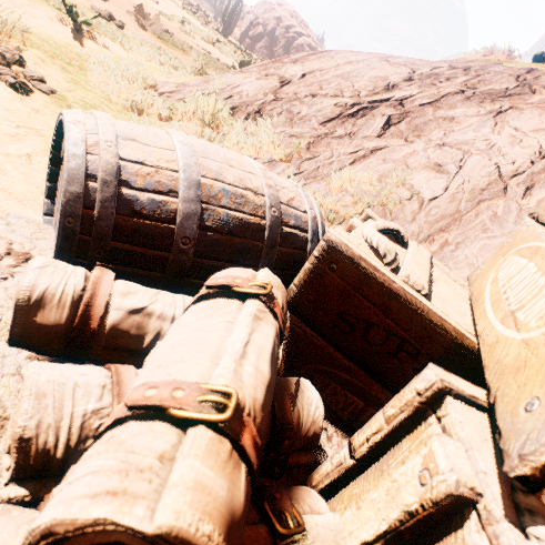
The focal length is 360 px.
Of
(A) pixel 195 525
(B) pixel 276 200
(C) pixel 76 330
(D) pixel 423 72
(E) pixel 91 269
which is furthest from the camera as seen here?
(D) pixel 423 72

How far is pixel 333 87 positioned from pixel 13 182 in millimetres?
3210

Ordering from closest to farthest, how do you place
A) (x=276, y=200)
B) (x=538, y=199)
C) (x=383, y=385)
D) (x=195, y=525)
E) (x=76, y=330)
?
1. (x=195, y=525)
2. (x=76, y=330)
3. (x=383, y=385)
4. (x=276, y=200)
5. (x=538, y=199)

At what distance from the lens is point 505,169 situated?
2801 mm

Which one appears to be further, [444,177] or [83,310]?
[444,177]

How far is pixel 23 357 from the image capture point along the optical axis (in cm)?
94

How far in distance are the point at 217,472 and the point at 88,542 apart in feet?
0.46

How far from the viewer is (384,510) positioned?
0.60 m

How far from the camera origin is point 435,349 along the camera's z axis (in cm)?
98

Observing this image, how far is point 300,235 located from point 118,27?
7.85 meters

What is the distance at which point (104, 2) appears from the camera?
879cm

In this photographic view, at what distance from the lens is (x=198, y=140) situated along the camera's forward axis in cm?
142

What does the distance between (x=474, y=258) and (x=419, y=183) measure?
0.75 m

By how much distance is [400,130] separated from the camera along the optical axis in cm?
325

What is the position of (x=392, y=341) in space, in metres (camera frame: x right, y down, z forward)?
(0.36, 0.21, 1.03)

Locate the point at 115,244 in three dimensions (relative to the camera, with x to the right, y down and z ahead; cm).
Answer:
(-48, -8, 115)

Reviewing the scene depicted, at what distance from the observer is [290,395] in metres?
0.90

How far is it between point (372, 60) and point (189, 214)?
13.1ft

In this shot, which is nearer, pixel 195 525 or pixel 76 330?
pixel 195 525

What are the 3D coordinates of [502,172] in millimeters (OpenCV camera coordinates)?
(1859, -800, 2786)

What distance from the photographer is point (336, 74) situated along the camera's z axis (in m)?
4.01

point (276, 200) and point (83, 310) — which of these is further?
point (276, 200)

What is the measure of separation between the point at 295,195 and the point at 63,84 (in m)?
2.97
